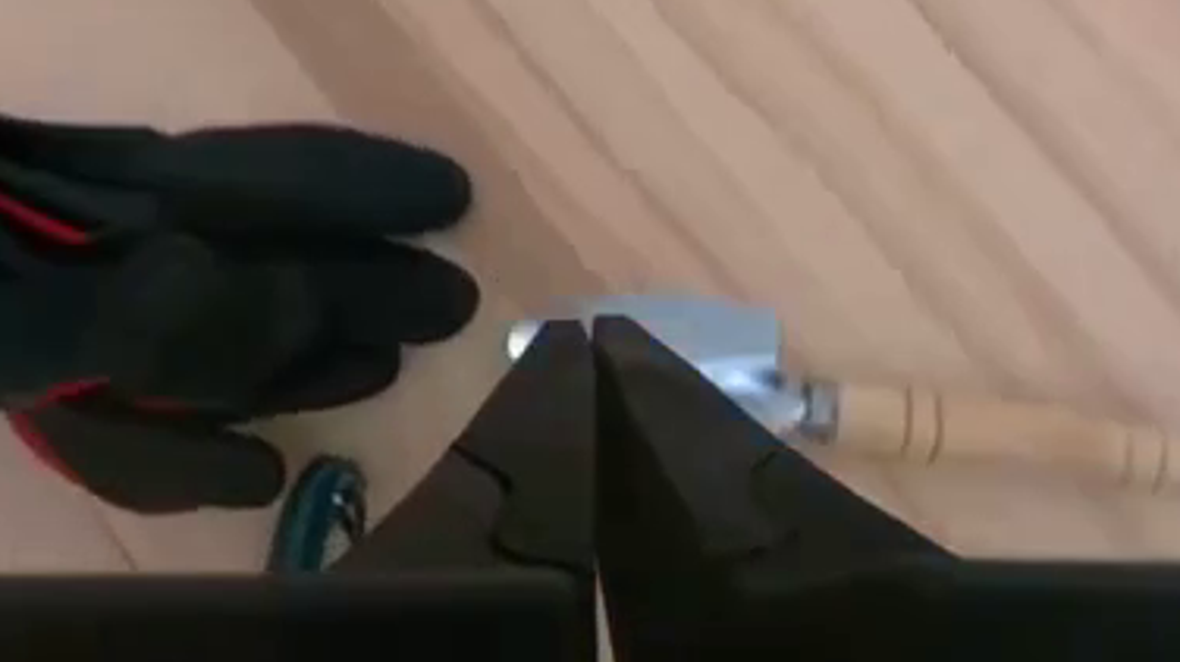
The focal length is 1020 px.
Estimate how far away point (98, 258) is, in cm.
21.5
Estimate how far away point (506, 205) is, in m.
0.273
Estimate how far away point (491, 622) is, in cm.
3.4
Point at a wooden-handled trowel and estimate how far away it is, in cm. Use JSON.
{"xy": [908, 421], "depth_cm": 24.6}
